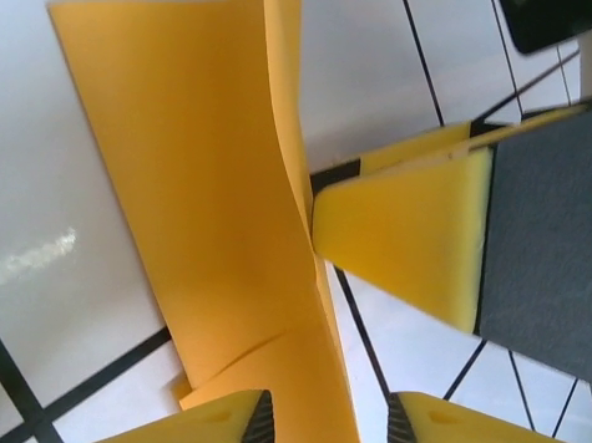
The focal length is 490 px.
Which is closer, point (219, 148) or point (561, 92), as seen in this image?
point (219, 148)

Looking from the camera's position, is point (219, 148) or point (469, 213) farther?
point (219, 148)

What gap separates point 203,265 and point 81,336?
35 millimetres

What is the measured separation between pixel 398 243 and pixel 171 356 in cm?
6.8

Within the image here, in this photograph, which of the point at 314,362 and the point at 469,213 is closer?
the point at 469,213

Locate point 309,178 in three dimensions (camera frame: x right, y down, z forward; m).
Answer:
(0.004, -0.013, 0.150)

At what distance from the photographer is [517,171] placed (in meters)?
0.09

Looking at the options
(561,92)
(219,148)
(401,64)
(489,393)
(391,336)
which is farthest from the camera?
(561,92)

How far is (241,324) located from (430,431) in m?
0.08

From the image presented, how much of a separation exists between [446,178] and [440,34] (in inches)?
7.03

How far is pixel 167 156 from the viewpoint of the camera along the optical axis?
13.2cm

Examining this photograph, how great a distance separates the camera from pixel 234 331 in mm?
139

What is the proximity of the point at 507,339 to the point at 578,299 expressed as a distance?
0.02 m

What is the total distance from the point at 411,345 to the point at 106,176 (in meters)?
0.14

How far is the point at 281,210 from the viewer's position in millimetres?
135

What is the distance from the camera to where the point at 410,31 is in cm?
22.2

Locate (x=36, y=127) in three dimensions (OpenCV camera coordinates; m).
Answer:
(-0.057, -0.021, 0.112)

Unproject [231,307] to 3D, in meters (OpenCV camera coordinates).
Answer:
(-0.018, 0.024, 0.139)

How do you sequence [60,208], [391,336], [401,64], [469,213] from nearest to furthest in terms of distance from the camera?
[469,213], [60,208], [391,336], [401,64]

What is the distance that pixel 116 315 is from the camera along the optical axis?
12.0 cm

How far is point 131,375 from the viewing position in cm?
12.1

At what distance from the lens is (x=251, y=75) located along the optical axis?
0.451 ft

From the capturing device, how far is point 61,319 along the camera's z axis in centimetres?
11.2
